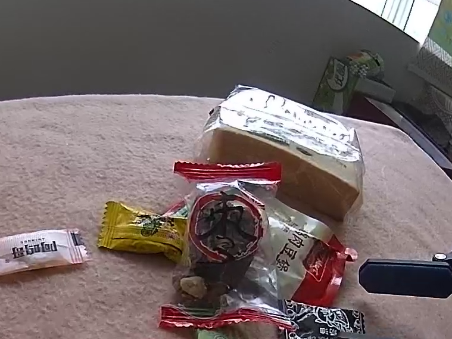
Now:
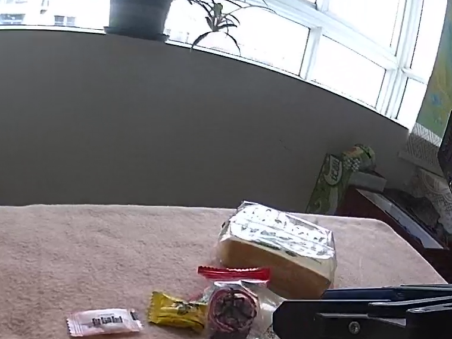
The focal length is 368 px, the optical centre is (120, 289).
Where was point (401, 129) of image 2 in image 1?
[411, 41]
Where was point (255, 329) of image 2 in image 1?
[260, 256]
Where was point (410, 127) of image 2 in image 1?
[420, 41]
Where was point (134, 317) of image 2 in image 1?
[77, 241]
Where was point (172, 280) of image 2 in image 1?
[139, 184]
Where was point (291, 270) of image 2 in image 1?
[306, 173]
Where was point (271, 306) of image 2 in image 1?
[284, 223]
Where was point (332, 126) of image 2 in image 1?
[336, 28]
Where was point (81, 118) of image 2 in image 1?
[47, 15]
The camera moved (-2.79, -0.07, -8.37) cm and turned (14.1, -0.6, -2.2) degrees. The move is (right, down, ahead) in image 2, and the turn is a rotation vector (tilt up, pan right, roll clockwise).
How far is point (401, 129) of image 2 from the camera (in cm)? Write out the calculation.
Same point in image 1: (411, 41)
Lens distortion: too large to triangulate
Depth by eye ≈ 90.2 cm
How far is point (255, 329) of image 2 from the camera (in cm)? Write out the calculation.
Same point in image 1: (260, 256)
Lens distortion: too large to triangulate
Depth by eye ≈ 24.8 cm
